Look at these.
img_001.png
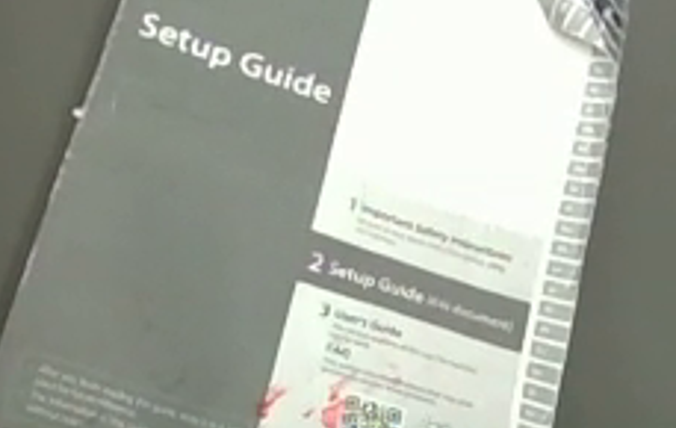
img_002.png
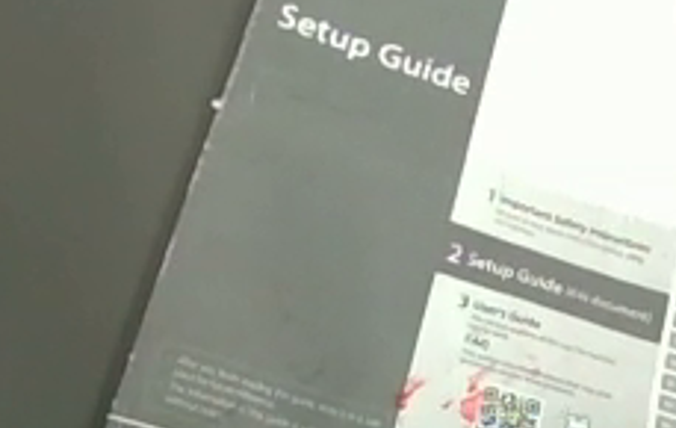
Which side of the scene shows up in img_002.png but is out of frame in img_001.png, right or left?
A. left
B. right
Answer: A
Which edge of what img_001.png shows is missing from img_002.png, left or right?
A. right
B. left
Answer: A
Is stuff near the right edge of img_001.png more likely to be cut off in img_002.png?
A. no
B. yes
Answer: B
